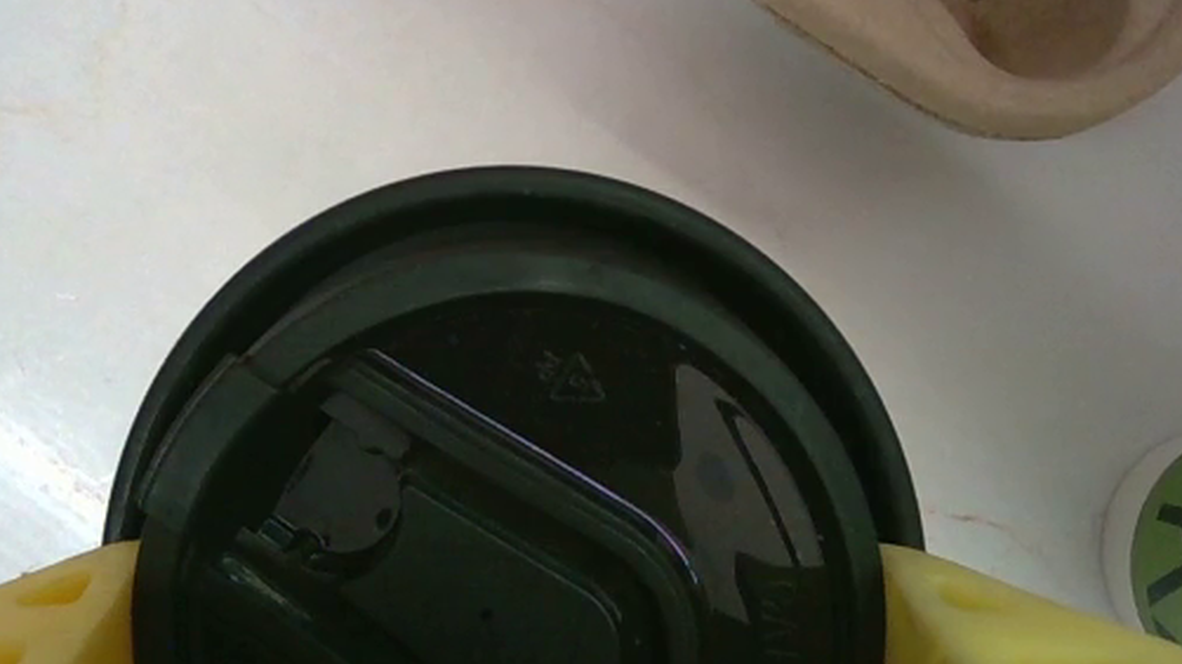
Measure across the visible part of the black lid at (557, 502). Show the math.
Physical span ≈ 8.3 cm
Edges: (111, 505), (912, 501)
Apparent span = √((912 − 111)² + (505 − 501)²) = 801 px
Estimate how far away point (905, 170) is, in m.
0.22
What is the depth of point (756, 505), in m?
0.09
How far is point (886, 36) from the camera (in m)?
0.17
